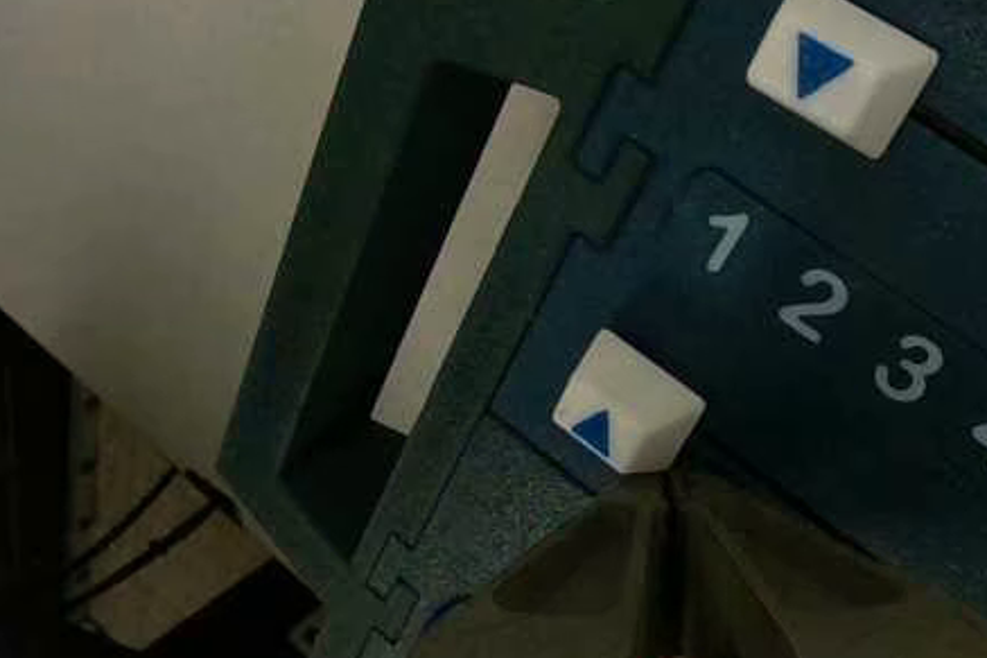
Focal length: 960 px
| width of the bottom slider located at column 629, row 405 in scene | 1.9 centimeters. |
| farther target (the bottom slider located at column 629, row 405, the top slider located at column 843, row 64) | The bottom slider. |
